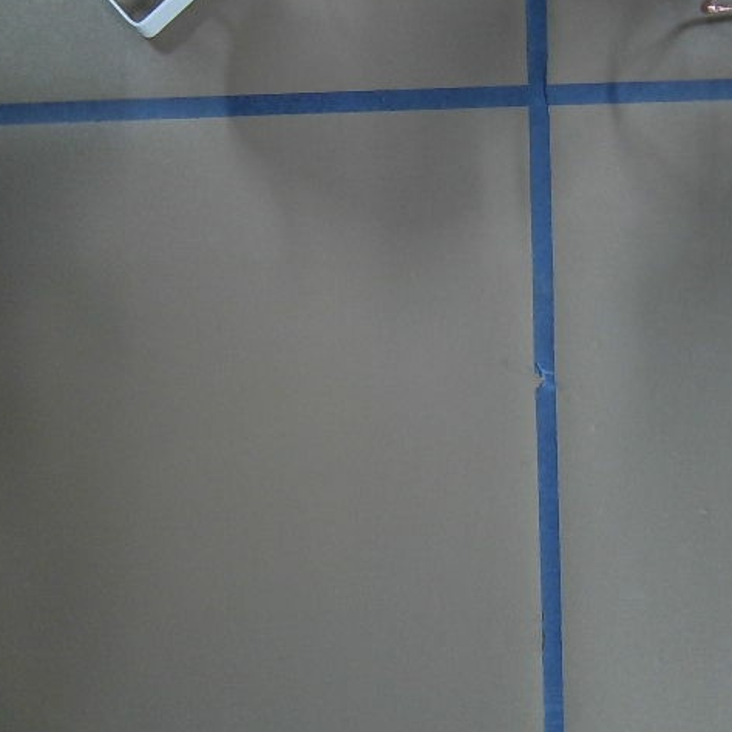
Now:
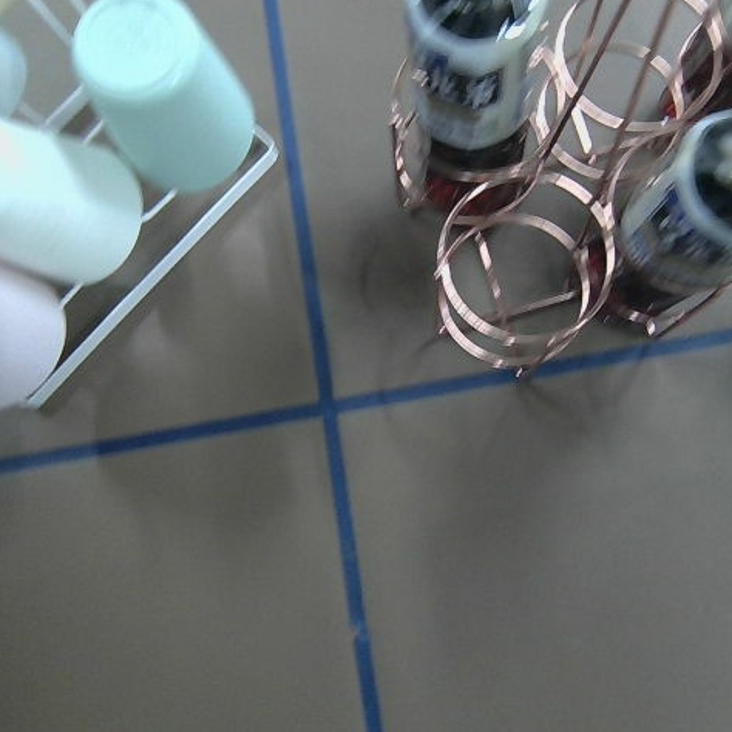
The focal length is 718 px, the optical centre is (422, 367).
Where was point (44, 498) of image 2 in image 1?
[156, 161]
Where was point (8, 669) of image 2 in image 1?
[105, 368]
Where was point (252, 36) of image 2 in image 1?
out of view
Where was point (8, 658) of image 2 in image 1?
[105, 355]
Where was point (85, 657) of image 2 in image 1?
[202, 366]
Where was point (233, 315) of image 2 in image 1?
out of view
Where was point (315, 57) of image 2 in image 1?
out of view
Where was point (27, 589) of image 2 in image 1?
[130, 274]
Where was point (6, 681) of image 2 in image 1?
[102, 382]
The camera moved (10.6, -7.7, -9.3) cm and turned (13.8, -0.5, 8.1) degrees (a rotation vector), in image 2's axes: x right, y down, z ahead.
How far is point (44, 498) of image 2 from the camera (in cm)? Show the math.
In image 1: (156, 161)
Lens distortion: small
Without the rotation = (156, 161) rotated by (-13.8, 0.5, -8.1) degrees = (158, 376)
Disparity in y = 376 - 498 = -122 px
Pixels from centre = 376 - 367 = 9 px
Depth = (focal length * move down - pixels from centre * move ahead) / disparity = (718 * (-7.7) - 9 * (-9.3)) / (-122) = (-5528.6 - (-83.7)) / (-122) = -5444.9 / (-122) = 44.6 cm
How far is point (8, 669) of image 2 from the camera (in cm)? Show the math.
In image 1: (105, 368)
Lens distortion: small
Without the rotation = (105, 368) rotated by (-13.8, 0.5, -8.1) degrees = (117, 590)
Disparity in x = 117 - 8 = 109 px
Pixels from centre = 117 - 422 = -305 px
Depth = (focal length * move right - pixels from centre * move ahead) / disparity = (718 * 10.6 - (-305) * (-9.3)) / 109 = (7610.8 - 2836.5) / 109 = 4774.3 / 109 = 43.8 cm
